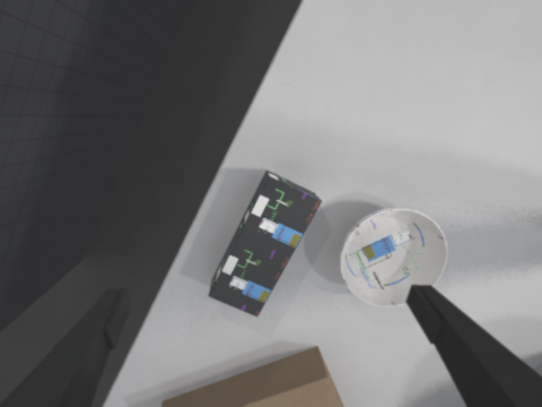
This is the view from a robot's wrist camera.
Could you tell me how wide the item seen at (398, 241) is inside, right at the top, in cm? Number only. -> 11
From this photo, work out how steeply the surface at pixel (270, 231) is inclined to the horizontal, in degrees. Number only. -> 0
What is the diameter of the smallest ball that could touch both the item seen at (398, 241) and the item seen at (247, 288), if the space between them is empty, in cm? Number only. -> 4
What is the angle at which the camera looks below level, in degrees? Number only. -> 74
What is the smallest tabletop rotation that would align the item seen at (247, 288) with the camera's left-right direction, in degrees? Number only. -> 63
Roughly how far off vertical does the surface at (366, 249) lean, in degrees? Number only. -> 90
